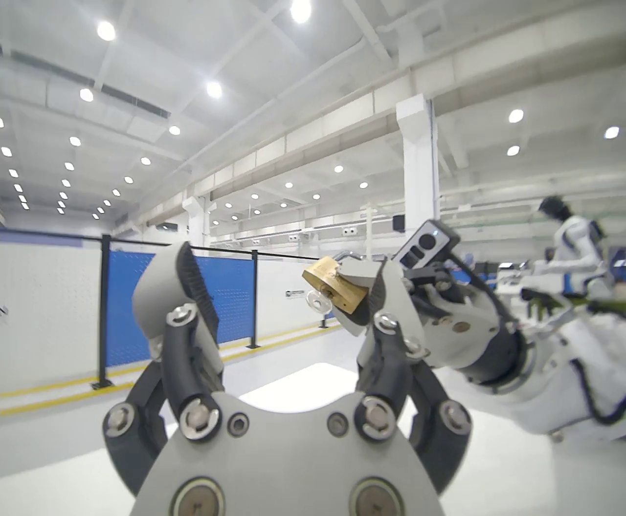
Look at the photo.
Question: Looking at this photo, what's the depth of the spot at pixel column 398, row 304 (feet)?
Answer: About 0.3 ft.

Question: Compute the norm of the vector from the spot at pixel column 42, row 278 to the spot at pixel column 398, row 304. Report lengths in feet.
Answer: About 7.8 ft.

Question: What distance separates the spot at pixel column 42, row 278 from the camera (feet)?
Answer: About 5.1 ft.

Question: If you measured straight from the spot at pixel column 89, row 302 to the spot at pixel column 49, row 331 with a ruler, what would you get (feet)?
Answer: About 1.1 ft.

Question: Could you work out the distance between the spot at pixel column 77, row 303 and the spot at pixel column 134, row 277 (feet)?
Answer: About 1.4 ft.

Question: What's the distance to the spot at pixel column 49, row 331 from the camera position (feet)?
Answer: About 5.1 ft.

